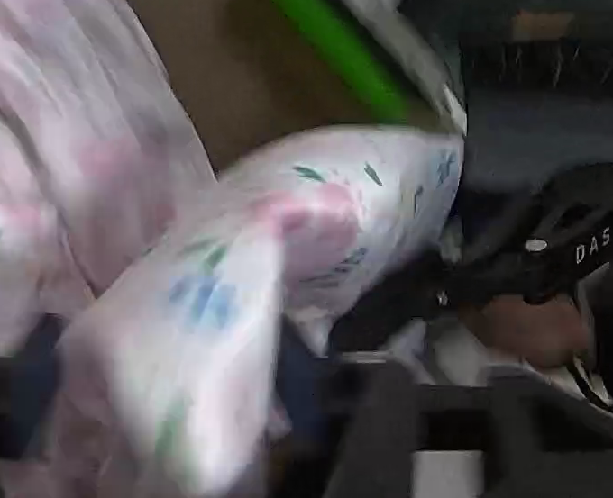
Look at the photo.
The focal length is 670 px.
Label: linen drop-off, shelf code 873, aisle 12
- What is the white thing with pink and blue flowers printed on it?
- It looks like a piece of soft fabric with a floral print.
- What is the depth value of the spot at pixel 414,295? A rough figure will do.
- The camera depth at the spot at pixel 414,295 is 9 in.
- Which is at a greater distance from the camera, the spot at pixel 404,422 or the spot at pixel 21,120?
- Out of the spot at pixel 404,422 and the spot at pixel 21,120, the one further from the camera is the spot at pixel 21,120.
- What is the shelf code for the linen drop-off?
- Shelf code 873
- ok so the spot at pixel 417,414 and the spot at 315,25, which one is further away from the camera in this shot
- Of the spot at pixel 417,414 and the spot at 315,25, the one farther from the camera is the spot at 315,25.
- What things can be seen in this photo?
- There is white floral fabric, a bright green strip, a brown surface, and black parts with white lettering.
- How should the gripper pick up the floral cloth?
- Pinch a loose fold of it gently and lift slowly so it doesn't snag.
